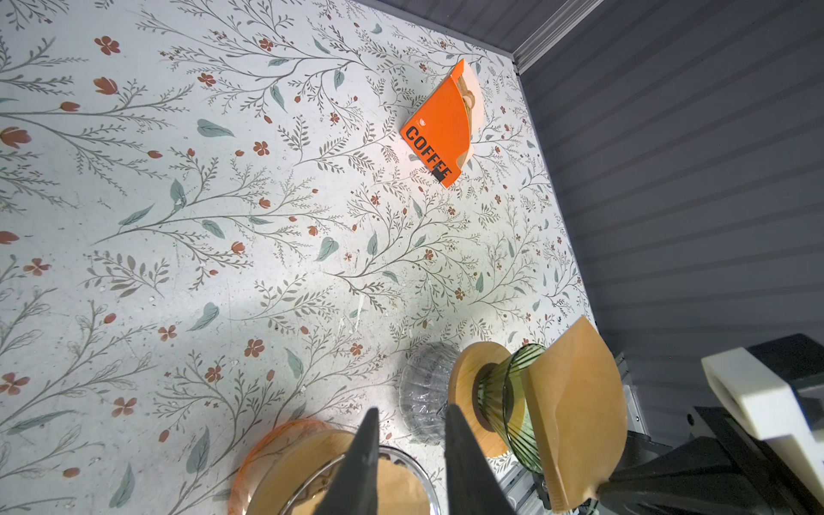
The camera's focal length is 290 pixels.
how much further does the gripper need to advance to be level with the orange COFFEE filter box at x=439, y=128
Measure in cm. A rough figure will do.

~37 centimeters

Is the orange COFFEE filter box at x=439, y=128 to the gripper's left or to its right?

right

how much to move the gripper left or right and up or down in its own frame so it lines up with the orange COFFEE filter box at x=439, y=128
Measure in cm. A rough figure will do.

4 centimeters right, then 6 centimeters up

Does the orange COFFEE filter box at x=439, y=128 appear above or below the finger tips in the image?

above

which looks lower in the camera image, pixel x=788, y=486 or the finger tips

pixel x=788, y=486

